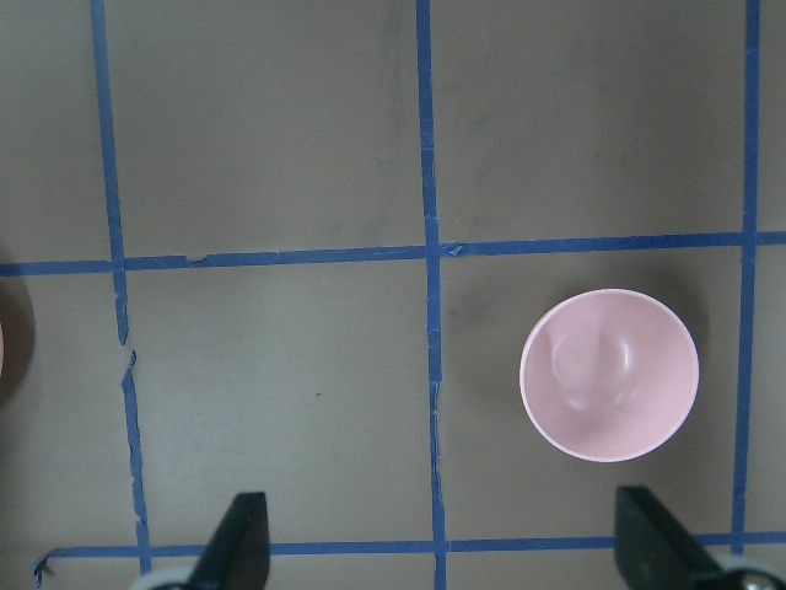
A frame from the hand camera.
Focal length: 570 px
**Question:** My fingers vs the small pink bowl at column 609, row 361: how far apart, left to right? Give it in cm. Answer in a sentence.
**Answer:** My estimate is 14.9 centimeters right.

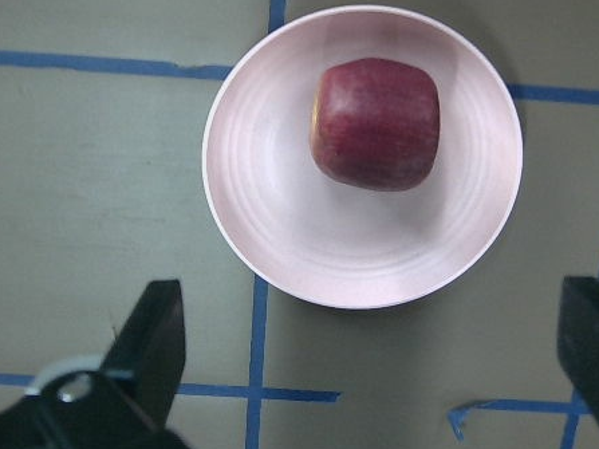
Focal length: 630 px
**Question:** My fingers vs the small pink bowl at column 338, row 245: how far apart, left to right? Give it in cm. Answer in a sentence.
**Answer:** My estimate is 0.8 centimeters left.

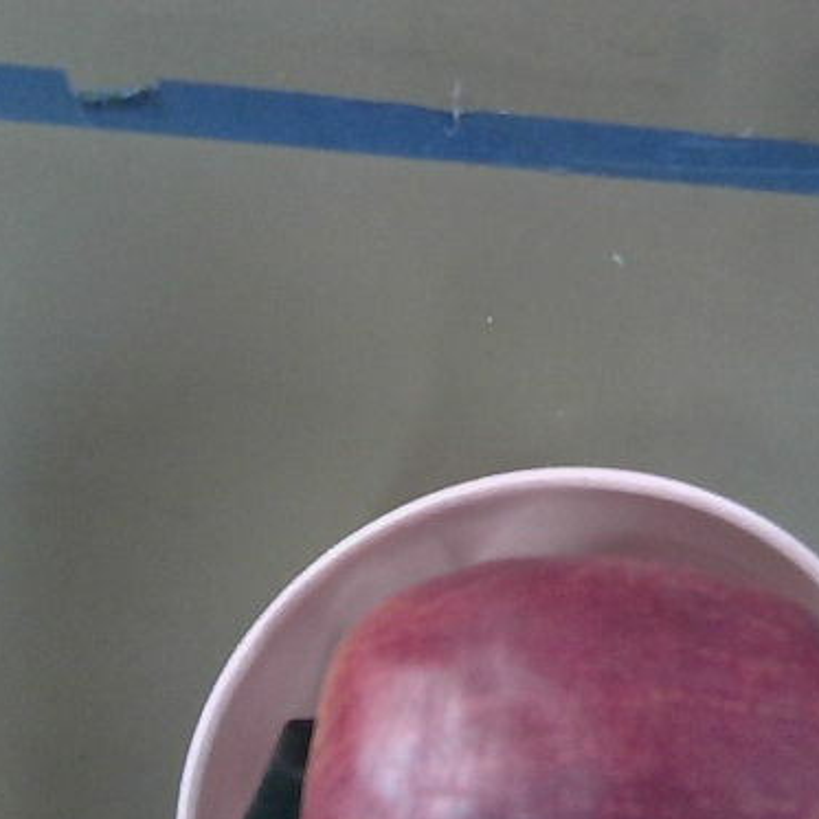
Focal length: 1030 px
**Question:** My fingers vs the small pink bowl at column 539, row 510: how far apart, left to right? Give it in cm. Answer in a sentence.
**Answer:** My estimate is 0.5 centimeters left.

